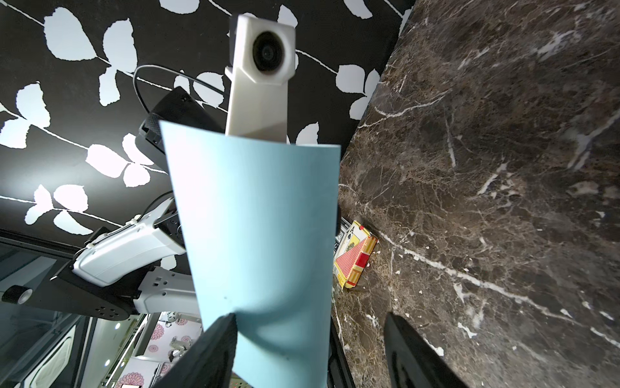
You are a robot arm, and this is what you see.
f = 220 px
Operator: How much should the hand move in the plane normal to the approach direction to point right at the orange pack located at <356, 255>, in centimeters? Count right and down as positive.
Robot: 8.7, 17.3
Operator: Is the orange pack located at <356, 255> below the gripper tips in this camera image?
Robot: no
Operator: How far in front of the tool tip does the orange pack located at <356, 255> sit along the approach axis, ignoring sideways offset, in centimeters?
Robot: 24.8
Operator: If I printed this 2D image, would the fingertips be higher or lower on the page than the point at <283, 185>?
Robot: lower
